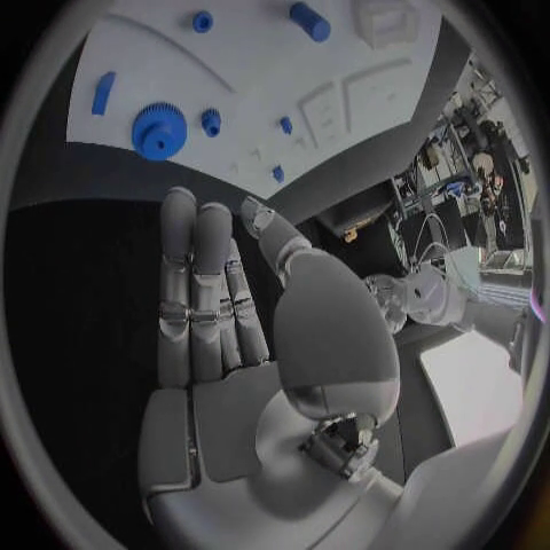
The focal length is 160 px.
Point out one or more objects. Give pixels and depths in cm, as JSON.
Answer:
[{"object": "blue gear", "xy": [157, 128], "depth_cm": 9.4}]

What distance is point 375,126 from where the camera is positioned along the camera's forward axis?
19.7 cm

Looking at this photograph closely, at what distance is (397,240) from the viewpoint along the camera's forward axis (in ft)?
4.854

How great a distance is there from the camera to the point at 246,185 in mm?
287

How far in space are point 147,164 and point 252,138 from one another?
5.80 inches

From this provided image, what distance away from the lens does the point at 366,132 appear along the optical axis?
0.213m

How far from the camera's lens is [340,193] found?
20.02 inches

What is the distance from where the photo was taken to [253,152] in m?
0.212

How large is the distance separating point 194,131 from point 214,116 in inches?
1.44

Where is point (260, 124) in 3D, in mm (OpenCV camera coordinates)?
(-13, -158, 165)

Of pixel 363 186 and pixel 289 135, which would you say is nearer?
pixel 289 135

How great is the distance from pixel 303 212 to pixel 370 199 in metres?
0.804

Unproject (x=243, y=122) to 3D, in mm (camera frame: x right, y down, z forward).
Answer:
(-34, -151, 153)

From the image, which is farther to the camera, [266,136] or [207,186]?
[207,186]

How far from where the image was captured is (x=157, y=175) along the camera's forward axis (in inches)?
6.68

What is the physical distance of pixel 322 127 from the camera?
187 mm

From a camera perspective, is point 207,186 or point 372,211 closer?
point 207,186

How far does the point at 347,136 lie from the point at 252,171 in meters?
0.187
